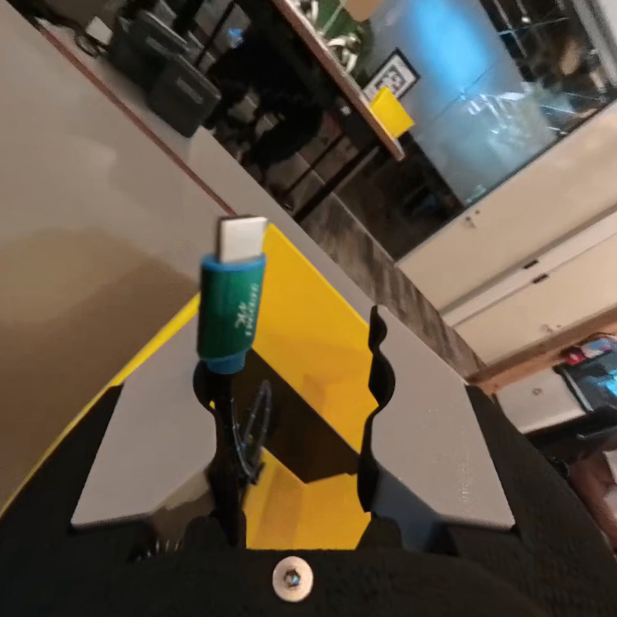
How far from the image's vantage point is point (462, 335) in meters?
4.769

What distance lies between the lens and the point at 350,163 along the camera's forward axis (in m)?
1.986

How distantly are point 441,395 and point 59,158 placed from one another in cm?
41.2

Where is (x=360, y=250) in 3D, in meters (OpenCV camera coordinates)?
(0.514, -0.565, 3.608)

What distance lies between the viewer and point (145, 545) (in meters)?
0.057

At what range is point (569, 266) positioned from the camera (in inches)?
160.52

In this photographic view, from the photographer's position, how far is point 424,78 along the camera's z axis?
339.0 centimetres

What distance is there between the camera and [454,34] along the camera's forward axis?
321.2cm

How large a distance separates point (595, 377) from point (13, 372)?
5.565 metres

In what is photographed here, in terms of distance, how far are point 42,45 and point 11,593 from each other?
22.80 inches

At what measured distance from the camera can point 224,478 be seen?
0.072 m

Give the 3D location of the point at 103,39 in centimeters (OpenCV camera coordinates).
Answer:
(-30.5, -39.4, 54.0)

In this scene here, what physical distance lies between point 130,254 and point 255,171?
2524 millimetres

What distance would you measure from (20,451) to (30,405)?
0.093ft

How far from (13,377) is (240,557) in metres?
0.236

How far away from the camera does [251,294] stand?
0.084 m

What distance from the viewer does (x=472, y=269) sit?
427.7 cm

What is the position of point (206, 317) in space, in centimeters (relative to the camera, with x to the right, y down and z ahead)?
(-2.5, 0.3, 8.3)
